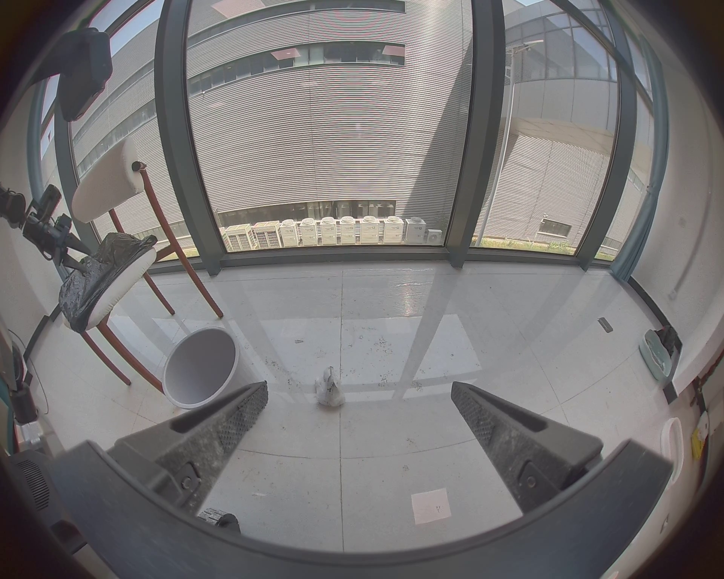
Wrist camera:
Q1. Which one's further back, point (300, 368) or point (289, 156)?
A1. point (289, 156)

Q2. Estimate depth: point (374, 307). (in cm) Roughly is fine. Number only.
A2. 86

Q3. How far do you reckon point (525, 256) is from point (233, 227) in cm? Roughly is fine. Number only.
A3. 194

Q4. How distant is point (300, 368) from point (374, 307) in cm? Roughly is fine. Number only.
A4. 40

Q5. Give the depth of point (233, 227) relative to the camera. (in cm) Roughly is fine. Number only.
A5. 102

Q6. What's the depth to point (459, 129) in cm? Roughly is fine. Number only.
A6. 74

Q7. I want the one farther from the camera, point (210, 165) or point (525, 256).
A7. point (525, 256)

